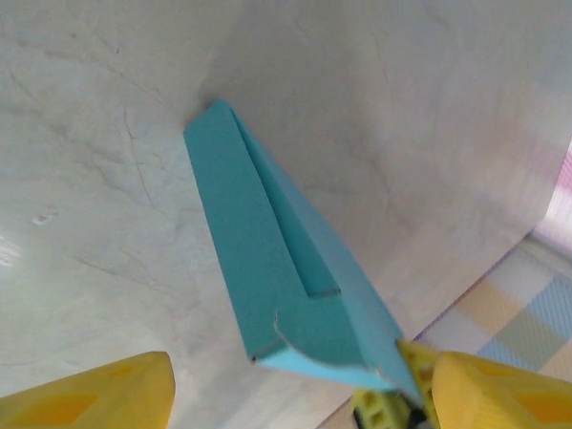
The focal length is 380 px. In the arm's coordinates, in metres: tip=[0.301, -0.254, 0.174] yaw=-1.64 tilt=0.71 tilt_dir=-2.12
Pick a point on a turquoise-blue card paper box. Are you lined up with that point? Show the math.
Turquoise-blue card paper box: pixel (312, 317)
Going straight down, the gripper lands at: (110, 132)
Error right in the picture ≈ 0.020 m
Error up in the picture ≈ -0.018 m
Picture right, in the arm's axes = (cos(yaw), sin(yaw)) = (cos(-1.64), sin(-1.64)) = (-0.069, -0.998)
Picture up, in the arm's axes = (-sin(yaw), cos(yaw)) = (0.998, -0.069)
Move = error right * picture right + error up * picture up = 0.020 * (-0.069, -0.998) + (-0.018) * (0.998, -0.069) = (-0.019, -0.019) m
Goal = tip + move = (0.301, -0.254) + (-0.019, -0.019) = (0.282, -0.273) m
Distance to move = sqrt((-0.019)^2 + (-0.019)^2) = 0.027 m
Lined up (within 0.02 m)? 0.027 >= 0.02, so no
